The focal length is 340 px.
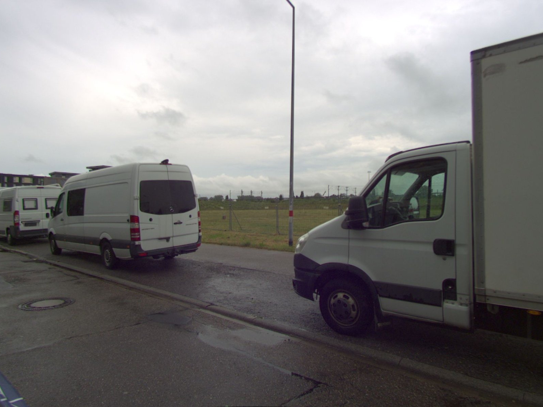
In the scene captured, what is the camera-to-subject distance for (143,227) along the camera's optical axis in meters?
7.64

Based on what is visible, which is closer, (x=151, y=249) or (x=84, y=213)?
(x=151, y=249)

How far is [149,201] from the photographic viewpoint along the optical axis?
780cm

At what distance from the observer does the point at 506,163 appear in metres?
3.00

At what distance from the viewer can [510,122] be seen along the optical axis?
9.78 feet

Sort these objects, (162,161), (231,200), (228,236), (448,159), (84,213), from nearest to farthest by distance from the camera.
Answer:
(448,159), (162,161), (84,213), (228,236), (231,200)

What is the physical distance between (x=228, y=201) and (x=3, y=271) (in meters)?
12.1

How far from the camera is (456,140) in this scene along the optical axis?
3.40 m

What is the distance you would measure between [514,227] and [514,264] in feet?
0.99

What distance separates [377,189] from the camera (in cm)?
396

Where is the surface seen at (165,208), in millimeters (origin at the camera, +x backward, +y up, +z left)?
(-7960, -120, 2528)

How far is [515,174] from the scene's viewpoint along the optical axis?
2.98 m

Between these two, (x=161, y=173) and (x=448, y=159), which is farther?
(x=161, y=173)

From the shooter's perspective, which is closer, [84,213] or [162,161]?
[162,161]

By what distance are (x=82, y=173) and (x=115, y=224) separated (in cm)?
308

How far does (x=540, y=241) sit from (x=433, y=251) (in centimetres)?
86

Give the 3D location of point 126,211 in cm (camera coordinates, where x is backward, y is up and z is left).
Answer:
(-771, -18, 337)

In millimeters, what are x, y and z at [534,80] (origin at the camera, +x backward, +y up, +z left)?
(-2871, 980, -2145)

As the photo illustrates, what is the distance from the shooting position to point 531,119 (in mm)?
2897

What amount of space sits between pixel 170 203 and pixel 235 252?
3328mm

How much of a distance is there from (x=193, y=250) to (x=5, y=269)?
4.88 metres

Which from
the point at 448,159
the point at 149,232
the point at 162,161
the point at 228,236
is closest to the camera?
the point at 448,159

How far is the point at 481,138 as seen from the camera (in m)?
3.75
